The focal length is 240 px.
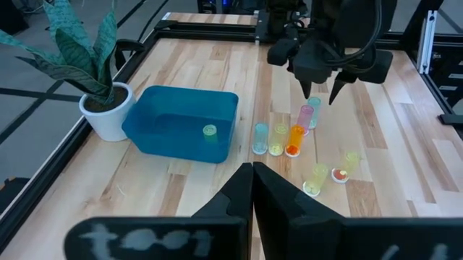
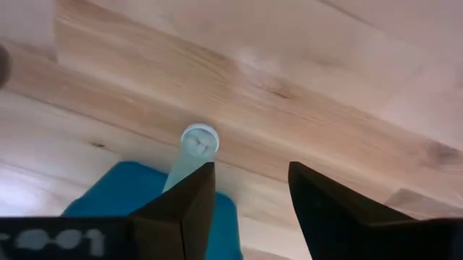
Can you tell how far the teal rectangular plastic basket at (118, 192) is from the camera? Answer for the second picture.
Around 0.157 m

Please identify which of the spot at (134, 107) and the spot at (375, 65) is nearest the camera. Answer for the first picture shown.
The spot at (375, 65)

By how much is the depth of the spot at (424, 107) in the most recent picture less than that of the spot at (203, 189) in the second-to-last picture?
0.238 m

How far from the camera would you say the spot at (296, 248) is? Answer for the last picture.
Around 0.237 m

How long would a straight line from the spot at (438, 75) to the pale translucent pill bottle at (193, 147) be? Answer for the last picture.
Around 0.156 m

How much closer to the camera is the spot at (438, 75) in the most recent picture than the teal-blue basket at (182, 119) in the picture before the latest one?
0.353 m

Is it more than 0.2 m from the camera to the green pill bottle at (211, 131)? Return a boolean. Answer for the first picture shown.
True

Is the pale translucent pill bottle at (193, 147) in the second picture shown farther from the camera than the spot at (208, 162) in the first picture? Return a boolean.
False

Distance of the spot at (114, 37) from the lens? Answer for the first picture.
Around 0.358 m

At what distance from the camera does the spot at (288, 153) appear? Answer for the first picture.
Around 0.422 m

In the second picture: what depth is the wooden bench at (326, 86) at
Around 0.141 m

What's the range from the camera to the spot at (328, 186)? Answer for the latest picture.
Around 0.078 m

